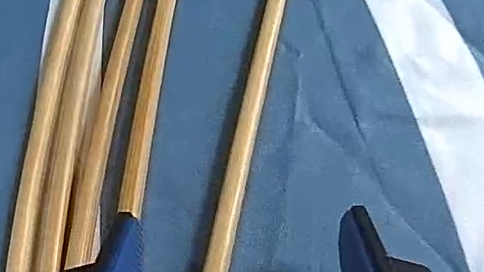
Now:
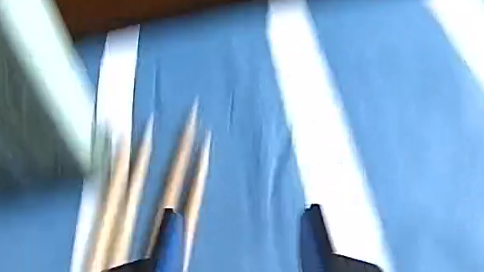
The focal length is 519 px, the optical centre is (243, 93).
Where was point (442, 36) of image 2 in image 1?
out of view
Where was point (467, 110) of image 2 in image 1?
out of view
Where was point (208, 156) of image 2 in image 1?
out of view
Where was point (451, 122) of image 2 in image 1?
out of view
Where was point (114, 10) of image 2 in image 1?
out of view
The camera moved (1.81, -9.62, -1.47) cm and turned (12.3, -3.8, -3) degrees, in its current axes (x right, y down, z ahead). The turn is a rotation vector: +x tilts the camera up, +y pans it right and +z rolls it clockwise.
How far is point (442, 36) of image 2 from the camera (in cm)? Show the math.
Same point in image 1: out of view, so can't triangulate
Depth ≈ 35.4 cm
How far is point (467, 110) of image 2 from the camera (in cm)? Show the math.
Same point in image 1: out of view, so can't triangulate
Depth ≈ 29.6 cm
